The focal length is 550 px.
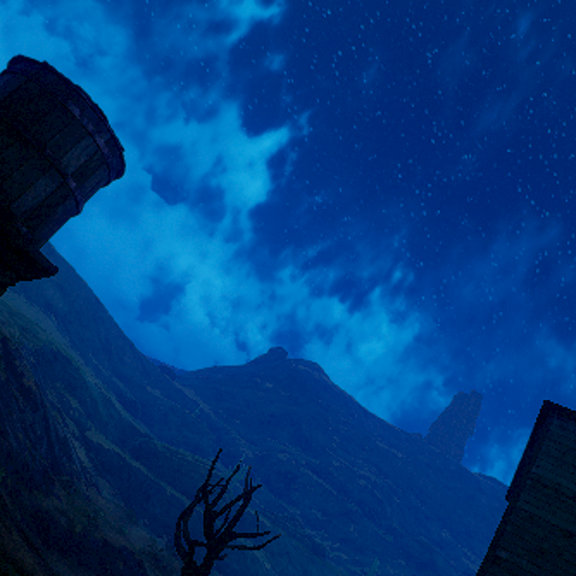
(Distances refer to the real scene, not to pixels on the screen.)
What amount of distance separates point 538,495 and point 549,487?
35cm

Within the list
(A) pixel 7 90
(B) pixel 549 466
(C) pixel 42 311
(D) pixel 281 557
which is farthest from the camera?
(C) pixel 42 311

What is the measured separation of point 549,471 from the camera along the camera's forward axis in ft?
42.5

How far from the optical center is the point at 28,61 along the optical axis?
1072cm

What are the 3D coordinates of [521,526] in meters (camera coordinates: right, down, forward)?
(5.62, 5.75, 12.28)

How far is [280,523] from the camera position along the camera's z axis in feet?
241

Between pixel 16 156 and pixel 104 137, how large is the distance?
1646 millimetres

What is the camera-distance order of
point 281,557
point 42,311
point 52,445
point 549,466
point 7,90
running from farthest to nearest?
1. point 42,311
2. point 281,557
3. point 52,445
4. point 549,466
5. point 7,90

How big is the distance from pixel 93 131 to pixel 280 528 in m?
70.1

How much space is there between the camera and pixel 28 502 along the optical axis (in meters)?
22.6

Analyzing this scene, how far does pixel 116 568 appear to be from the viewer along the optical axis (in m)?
24.7

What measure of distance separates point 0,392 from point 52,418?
9077mm

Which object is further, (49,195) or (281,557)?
(281,557)

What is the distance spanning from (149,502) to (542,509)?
4450cm

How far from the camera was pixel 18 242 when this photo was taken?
374 inches

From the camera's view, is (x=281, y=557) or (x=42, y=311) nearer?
(x=281, y=557)

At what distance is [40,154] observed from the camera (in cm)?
1012

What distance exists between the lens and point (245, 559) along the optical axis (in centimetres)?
5602

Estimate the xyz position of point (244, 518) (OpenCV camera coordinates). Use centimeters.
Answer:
(-541, 2905, 6621)

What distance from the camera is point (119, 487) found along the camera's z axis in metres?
47.8

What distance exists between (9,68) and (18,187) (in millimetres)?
2369

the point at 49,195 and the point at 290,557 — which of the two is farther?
the point at 290,557

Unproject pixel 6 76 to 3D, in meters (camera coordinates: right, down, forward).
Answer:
(-4.93, -3.62, 10.64)
